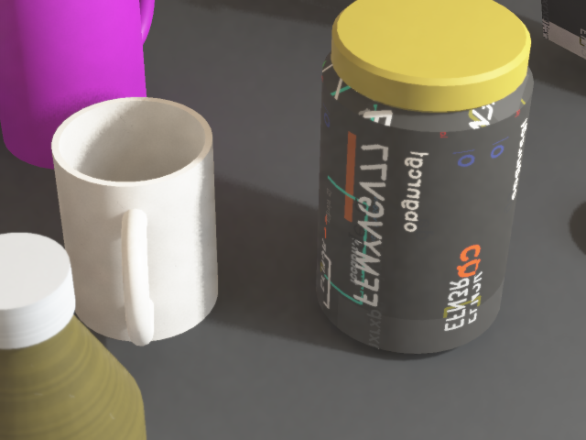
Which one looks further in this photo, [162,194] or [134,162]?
[134,162]

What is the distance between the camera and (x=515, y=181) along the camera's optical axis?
0.498 m

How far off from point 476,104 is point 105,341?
19.8 cm

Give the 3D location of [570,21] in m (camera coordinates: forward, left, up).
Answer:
(0.696, -0.158, 0.113)

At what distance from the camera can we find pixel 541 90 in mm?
711

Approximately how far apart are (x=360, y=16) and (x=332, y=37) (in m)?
0.018

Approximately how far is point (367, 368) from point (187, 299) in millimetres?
84

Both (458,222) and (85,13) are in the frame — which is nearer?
(458,222)

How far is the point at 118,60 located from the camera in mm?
619

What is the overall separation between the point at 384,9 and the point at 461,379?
16.0 centimetres

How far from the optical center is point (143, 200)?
0.493m

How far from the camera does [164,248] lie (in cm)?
51.1

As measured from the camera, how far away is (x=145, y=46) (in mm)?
747

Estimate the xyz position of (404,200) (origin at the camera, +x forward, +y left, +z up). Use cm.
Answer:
(47.8, -4.4, 0.8)

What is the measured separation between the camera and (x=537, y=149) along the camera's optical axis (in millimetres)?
662

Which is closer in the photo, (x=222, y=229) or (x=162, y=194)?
(x=162, y=194)

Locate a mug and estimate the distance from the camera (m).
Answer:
[138,216], 0.489 m

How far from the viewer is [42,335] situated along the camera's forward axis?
11.96 inches
